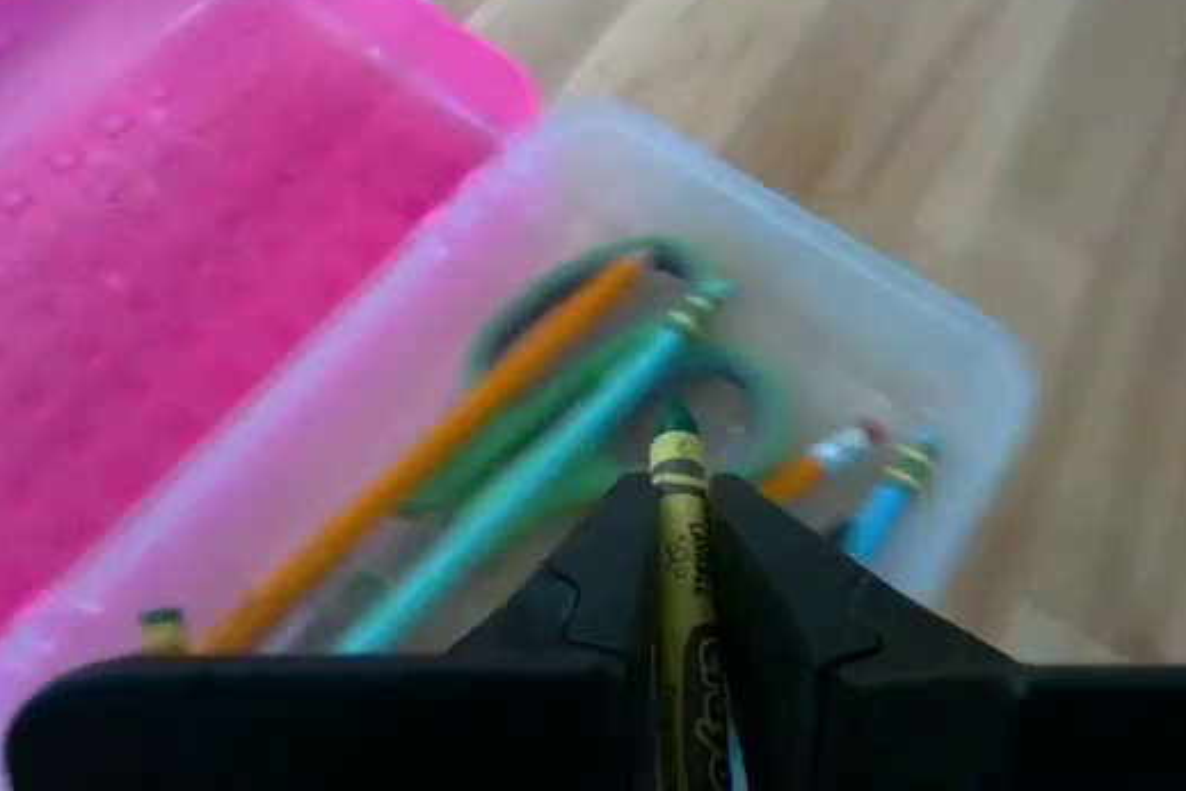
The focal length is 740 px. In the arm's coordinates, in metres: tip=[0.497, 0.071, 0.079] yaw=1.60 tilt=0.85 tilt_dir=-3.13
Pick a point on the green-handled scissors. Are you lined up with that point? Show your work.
Green-handled scissors: pixel (572, 355)
Going straight down, the gripper lands at: (664, 615)
Gap right in the picture ≈ -0.022 m
Gap up in the picture ≈ 0.066 m
Picture right, in the arm's axes = (cos(yaw), sin(yaw)) = (cos(1.60), sin(1.60)) = (-0.029, 1.000)
Picture up, in the arm's axes = (-sin(yaw), cos(yaw)) = (-1.000, -0.029)
Move = gap right × picture right + gap up × picture up = -0.022 × (-0.029, 1.000) + 0.066 × (-1.000, -0.029) = (-0.065, -0.024) m
Target = tip + move = (0.497, 0.071) + (-0.065, -0.024) = (0.432, 0.047) m
Distance to move = √((-0.065)² + (-0.024)²) = 0.069 m
Lined up (within 0.02 m)? 0.069 ≥ 0.02, so no
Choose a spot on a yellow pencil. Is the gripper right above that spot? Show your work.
Yellow pencil: pixel (675, 552)
Going straight down, the gripper lands at: (664, 615)
Gap right in the picture ≈ -0.003 m
Gap up in the picture ≈ -0.010 m (as if seen from straight overhead; perspective puts the point's pixel above the landing spot)
Picture right, in the arm's axes = (cos(yaw), sin(yaw)) = (cos(1.60), sin(1.60)) = (-0.029, 1.000)
Picture up, in the arm's axes = (-sin(yaw), cos(yaw)) = (-1.000, -0.029)
Move = gap right × picture right + gap up × picture up = -0.003 × (-0.029, 1.000) + (-0.010) × (-1.000, -0.029) = (0.010, -0.003) m
Target = tip + move = (0.497, 0.071) + (0.010, -0.003) = (0.507, 0.068) m
Distance to move = √(0.010² + (-0.003)²) = 0.010 m
Lined up (within 0.02 m)? 0.010 < 0.02, so yes
